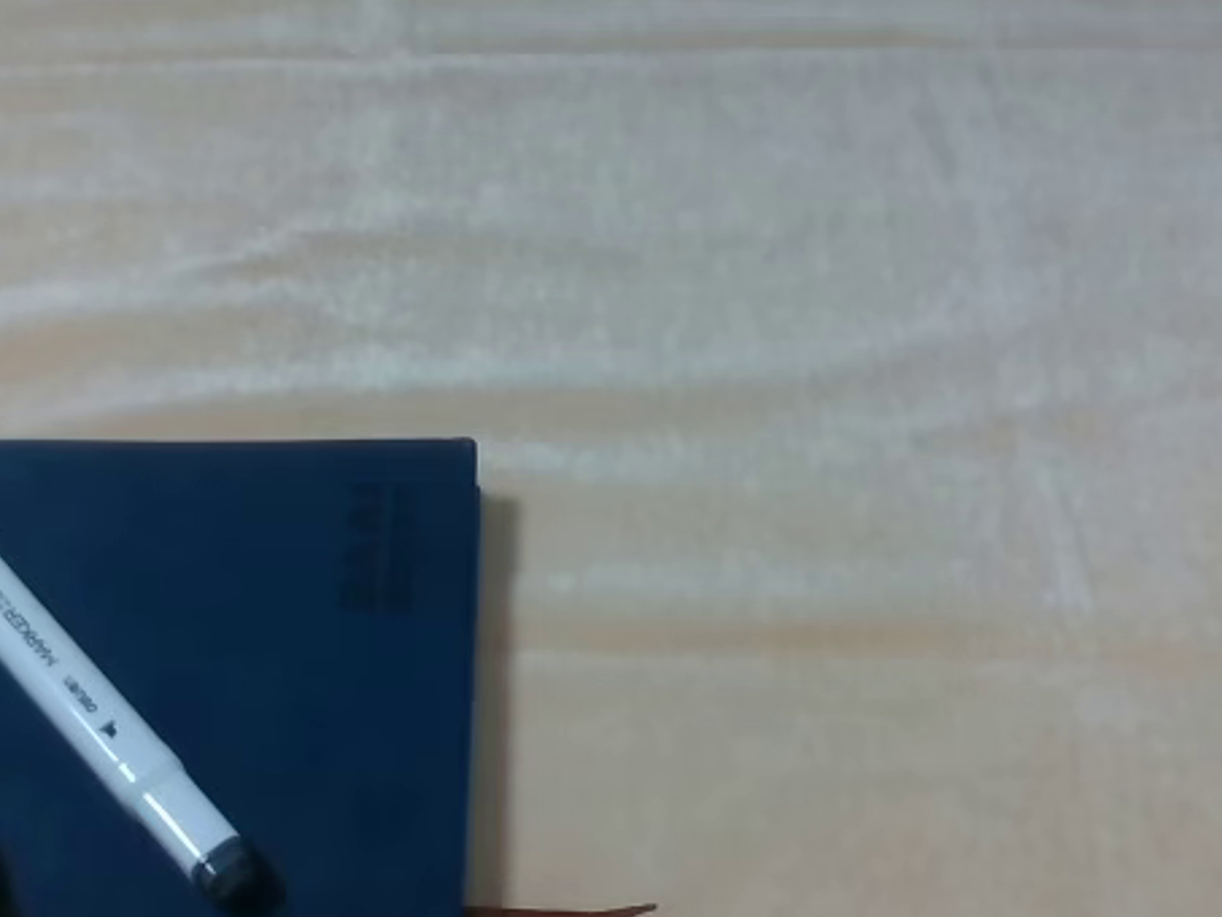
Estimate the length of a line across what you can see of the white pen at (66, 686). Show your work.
True span ≈ 1.5 cm
Edges: (41, 709), (91, 664)
Apparent span = √((91 − 41)² + (709 − 664)²) = 67 px
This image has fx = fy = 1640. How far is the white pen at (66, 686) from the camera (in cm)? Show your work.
Depth = focal length × true span / apparent span = 1640 × 1.5 / 67 = 36.7 cm
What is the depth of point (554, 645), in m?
0.43
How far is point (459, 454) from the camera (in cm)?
44.4
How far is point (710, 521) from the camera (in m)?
0.46
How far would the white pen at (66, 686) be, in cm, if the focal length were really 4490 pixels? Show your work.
Depth = focal length × true span / apparent span = 4490 × 1.5 / 67 = 100.5 cm
